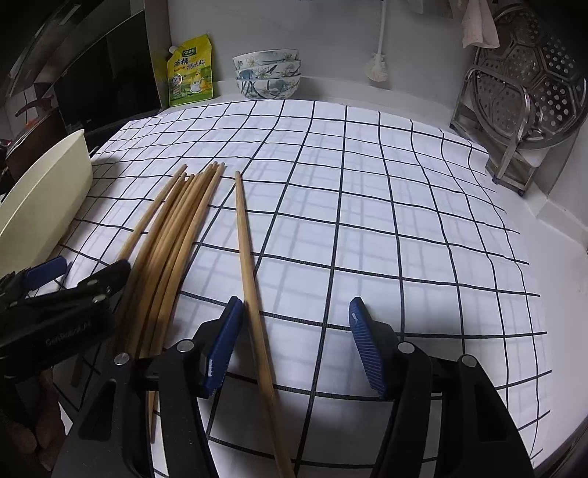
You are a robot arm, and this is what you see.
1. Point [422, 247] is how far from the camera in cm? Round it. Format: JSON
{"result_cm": 15}
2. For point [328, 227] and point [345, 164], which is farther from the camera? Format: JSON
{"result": "point [345, 164]"}
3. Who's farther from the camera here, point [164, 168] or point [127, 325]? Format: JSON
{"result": "point [164, 168]"}
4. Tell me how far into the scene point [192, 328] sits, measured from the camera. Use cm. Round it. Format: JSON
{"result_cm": 12}
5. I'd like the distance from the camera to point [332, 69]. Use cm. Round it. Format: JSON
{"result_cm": 35}
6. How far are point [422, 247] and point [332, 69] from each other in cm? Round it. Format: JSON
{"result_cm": 42}
